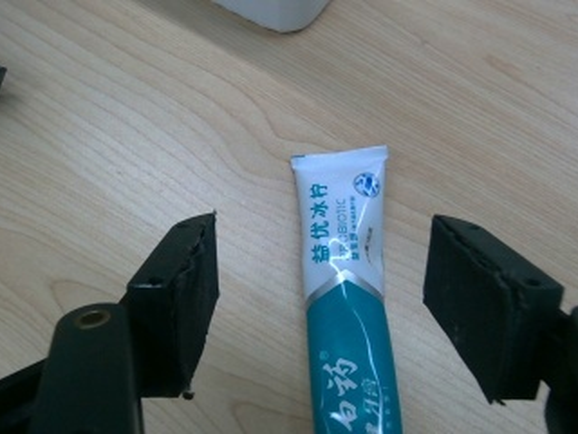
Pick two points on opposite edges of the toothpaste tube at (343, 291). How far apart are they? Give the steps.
Real span ≈ 3.1 cm
Edges: (305, 294), (381, 290)
Span in the image = √((381 − 305)² + (294 − 290)²) = 76 px
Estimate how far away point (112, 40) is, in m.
0.220
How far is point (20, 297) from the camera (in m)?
0.173
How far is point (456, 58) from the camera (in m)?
0.220
